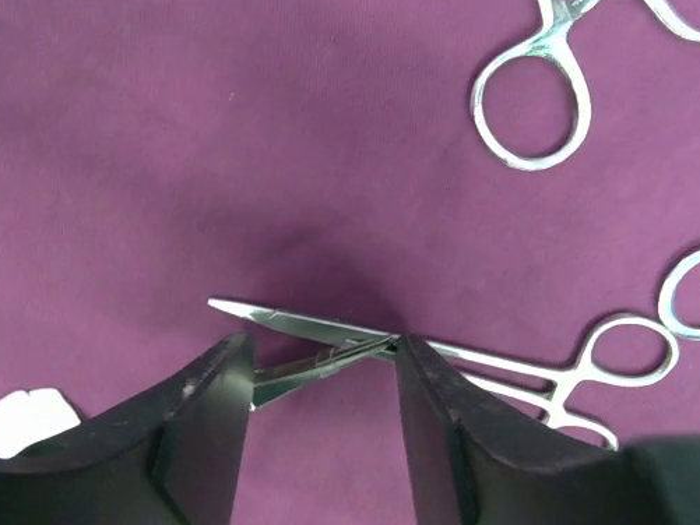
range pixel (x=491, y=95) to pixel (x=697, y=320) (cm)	8.2
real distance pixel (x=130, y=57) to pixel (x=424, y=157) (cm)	7.0
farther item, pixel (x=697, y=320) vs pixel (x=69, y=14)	pixel (x=697, y=320)
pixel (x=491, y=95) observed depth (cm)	12.4
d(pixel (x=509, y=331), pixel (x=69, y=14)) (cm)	13.1
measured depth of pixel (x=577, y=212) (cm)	13.4
